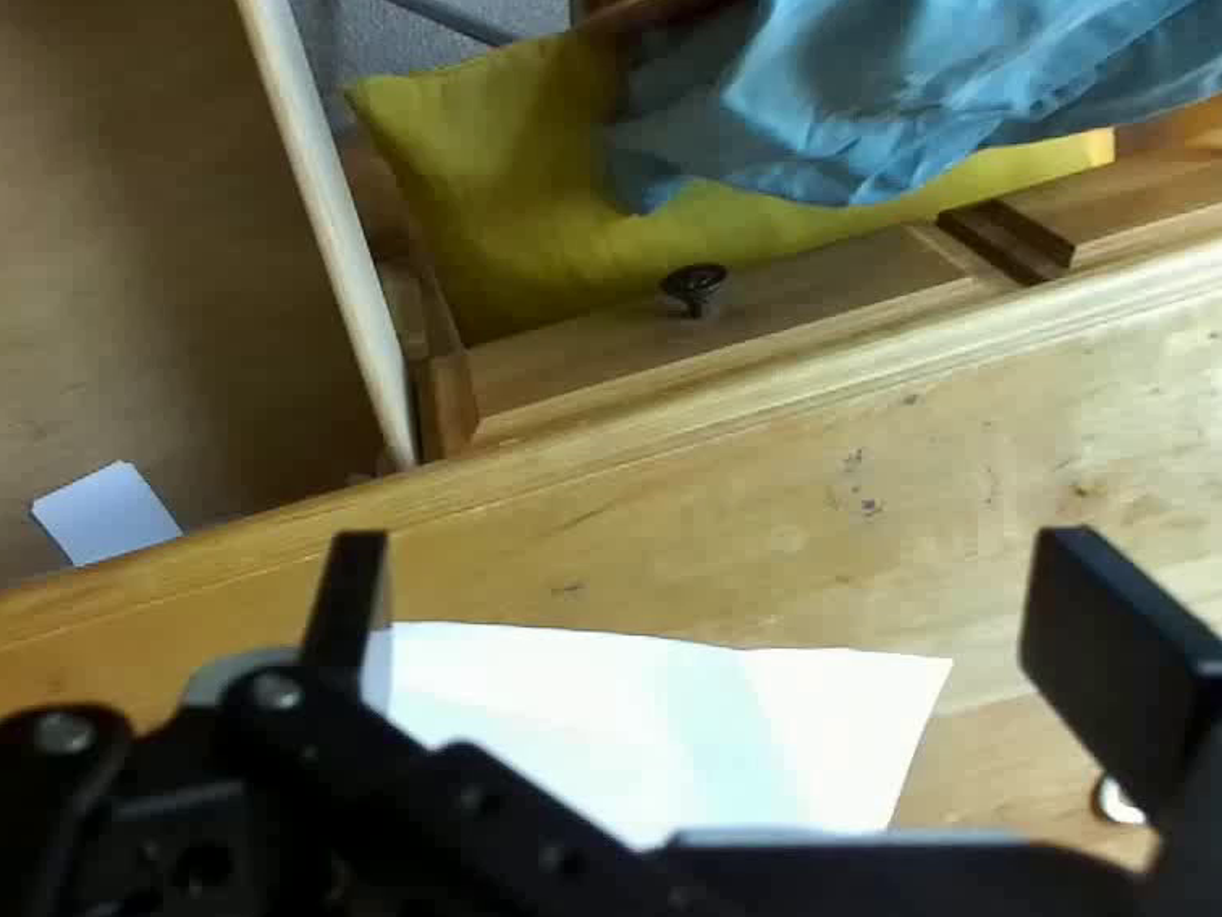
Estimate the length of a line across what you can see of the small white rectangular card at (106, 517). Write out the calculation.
Actual size ≈ 6.2 cm
Edge pixels: (53, 542), (156, 495)
Size in the image = √((156 - 53)² + (542 - 495)²) = 113 px
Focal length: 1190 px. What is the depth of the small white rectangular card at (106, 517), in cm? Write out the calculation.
Distance = focal length · actual size / size in the image = 1190 · 6.2 / 113 = 65.3 cm
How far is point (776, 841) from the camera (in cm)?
9.8
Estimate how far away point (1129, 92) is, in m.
0.453
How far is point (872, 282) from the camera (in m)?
0.546
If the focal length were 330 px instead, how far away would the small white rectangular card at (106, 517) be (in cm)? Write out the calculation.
Distance = focal length · actual size / size in the image = 330 · 6.2 / 113 = 18.1 cm
